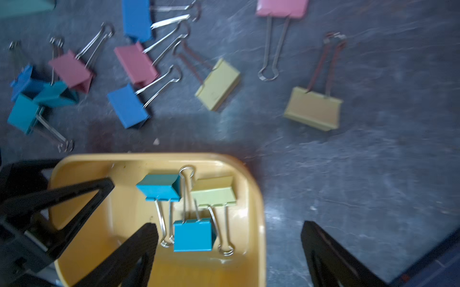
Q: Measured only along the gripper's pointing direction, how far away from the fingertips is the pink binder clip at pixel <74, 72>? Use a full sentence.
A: The fingertips would draw level with the pink binder clip at pixel <74, 72> after a forward move of 18.2 centimetres.
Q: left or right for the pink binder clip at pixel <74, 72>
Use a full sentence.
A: To line up with the pink binder clip at pixel <74, 72>, the gripper must shift left.
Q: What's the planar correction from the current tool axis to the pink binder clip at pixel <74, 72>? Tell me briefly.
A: It's 22.0 centimetres left and 6.8 centimetres up.
